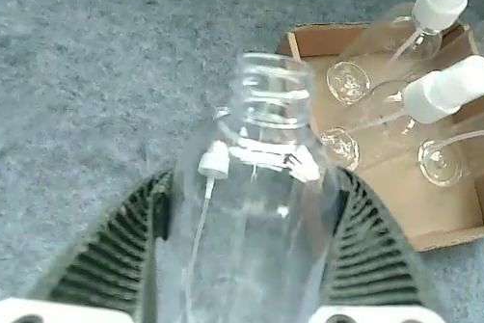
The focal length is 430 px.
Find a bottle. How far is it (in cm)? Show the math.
Location: (405, 37)
Opposite edges: (391, 9), (431, 57)
Apparent size = √((431 - 391)² + (57 - 9)²) = 62 px
Physical size ≈ 3.8 cm
Distance = focal length × physical size / apparent size = 430 × 3.8 / 62 = 26.4 cm
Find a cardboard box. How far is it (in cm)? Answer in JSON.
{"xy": [470, 210], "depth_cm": 32.9}
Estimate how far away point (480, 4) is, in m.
0.414
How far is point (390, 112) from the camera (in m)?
0.242
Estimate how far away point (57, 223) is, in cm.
25.6
